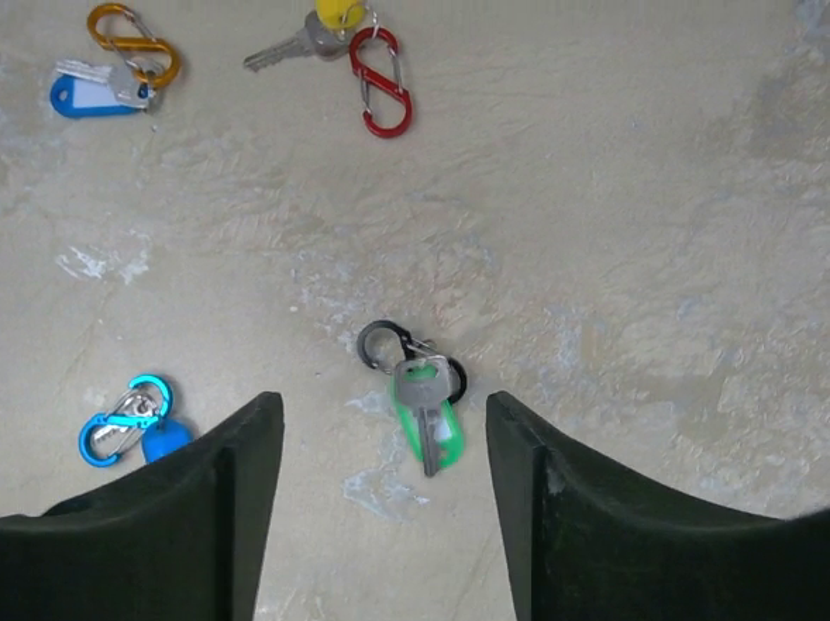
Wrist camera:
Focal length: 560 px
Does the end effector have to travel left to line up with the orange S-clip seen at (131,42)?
Yes
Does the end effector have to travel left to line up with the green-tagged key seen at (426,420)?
No
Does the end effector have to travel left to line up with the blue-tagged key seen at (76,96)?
Yes
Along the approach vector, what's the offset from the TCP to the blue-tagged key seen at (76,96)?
About 174mm.
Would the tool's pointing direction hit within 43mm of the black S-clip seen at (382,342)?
No
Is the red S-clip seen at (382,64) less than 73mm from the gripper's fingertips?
No
